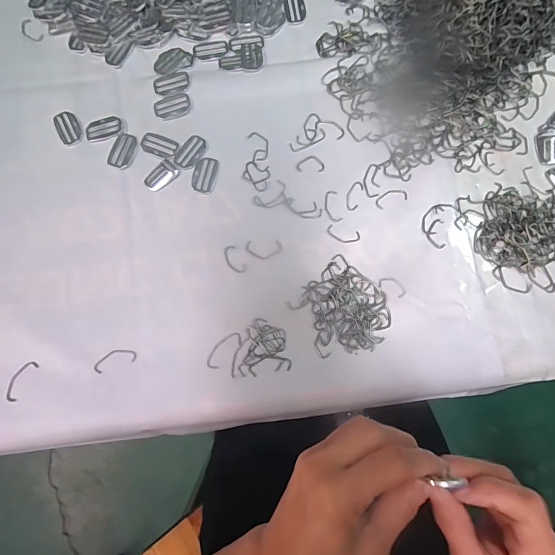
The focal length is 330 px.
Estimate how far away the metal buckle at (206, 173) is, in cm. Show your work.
Edge pixels: (210, 157), (200, 193)
Real size ≈ 4.5 cm
Size in the image = √((210 − 200)² + (193 − 157)²) = 37 px
Depth = focal length × real size ÷ size in the image = 330 × 4.5 ÷ 37 = 40.1 cm
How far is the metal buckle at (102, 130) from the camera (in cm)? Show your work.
Edge pixels: (86, 134), (122, 123)
Real size ≈ 4.7 cm
Size in the image = √((122 − 86)² + (134 − 123)²) = 38 px
Depth = focal length × real size ÷ size in the image = 330 × 4.7 ÷ 38 = 40.8 cm
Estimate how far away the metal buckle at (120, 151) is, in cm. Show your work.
Edge pixels: (130, 134), (115, 167)
Real size ≈ 4.4 cm
Size in the image = √((130 − 115)² + (167 − 134)²) = 36 px
Depth = focal length × real size ÷ size in the image = 330 × 4.4 ÷ 36 = 40.3 cm
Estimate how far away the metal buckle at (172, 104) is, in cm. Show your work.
Edge pixels: (154, 111), (190, 102)
Real size ≈ 4.7 cm
Size in the image = √((190 − 154)² + (111 − 102)²) = 37 px
Depth = focal length × real size ÷ size in the image = 330 × 4.7 ÷ 37 = 41.9 cm
